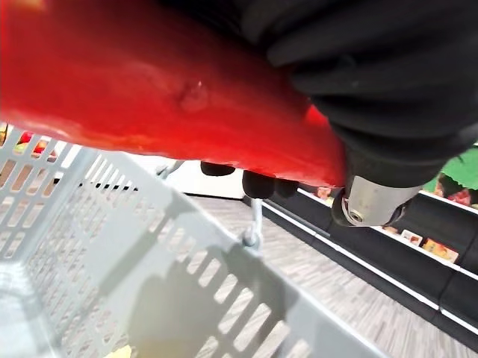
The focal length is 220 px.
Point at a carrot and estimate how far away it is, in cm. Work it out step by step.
Location: (149, 83)
Endpoints: (161, 155), (184, 17)
Size in the image = sqrt((184 - 161)^2 + (155 - 17)^2) = 140 px
Actual size ≈ 4.3 cm
Distance from the camera = focal length * actual size / size in the image = 220 * 4.3 / 140 = 6.8 cm
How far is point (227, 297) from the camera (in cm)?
14.6
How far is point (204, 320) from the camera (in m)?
0.148
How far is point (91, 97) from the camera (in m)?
0.064
